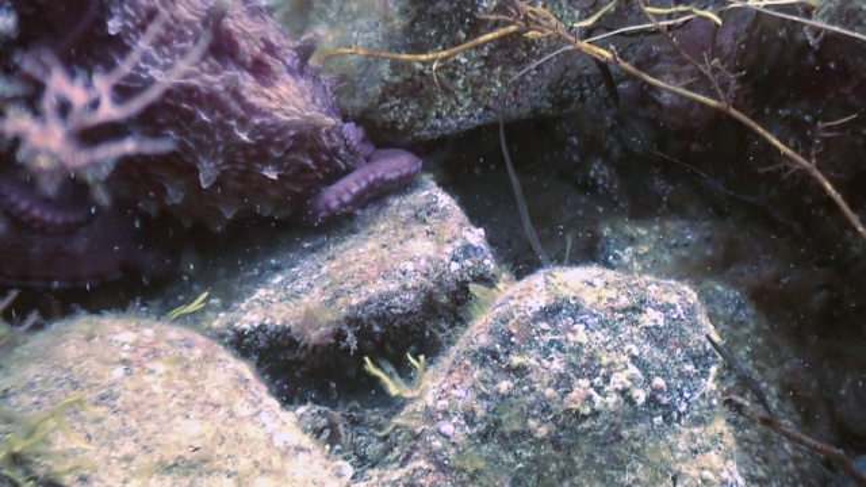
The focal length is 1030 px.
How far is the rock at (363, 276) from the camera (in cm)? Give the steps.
Edge pixels: (211, 337), (481, 228)
True size ≈ 25.1 cm
Size in pixels = √((481 − 211)² + (337 − 228)²) = 291 px
Distance = focal length × true size / size in pixels = 1030 × 25.1 / 291 = 88.8 cm
